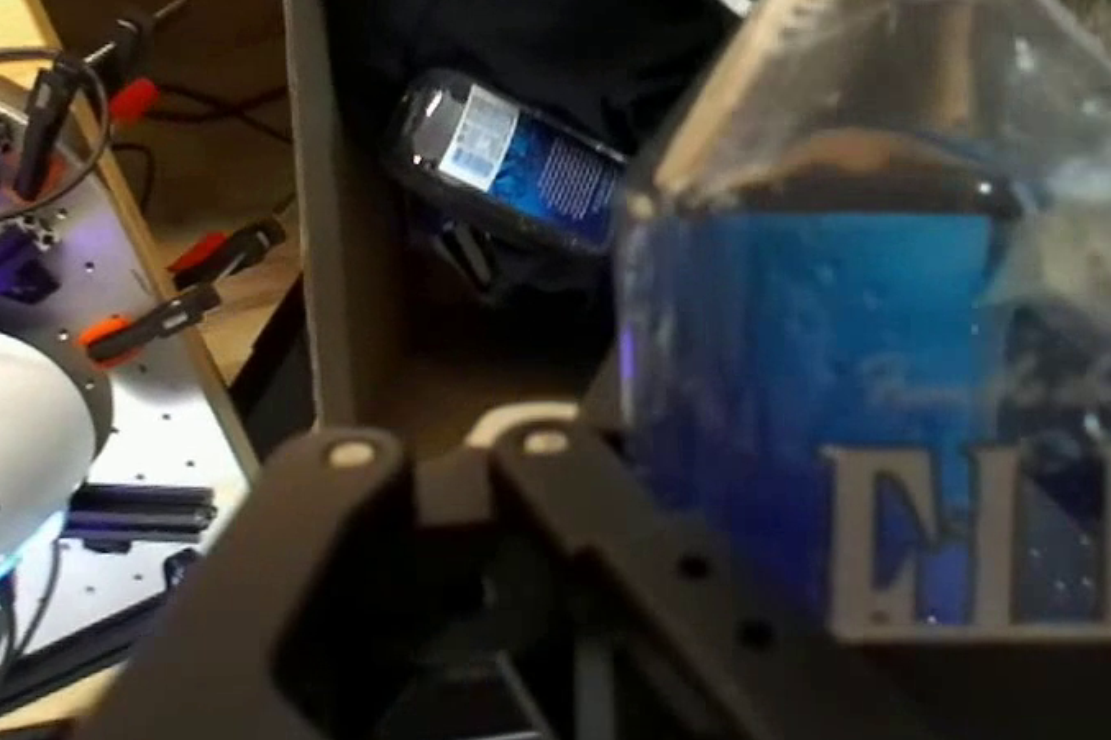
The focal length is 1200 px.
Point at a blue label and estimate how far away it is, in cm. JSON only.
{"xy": [519, 158], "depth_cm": 63.2}
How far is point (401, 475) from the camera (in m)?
0.118
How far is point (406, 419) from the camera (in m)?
0.779
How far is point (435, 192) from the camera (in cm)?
64.3
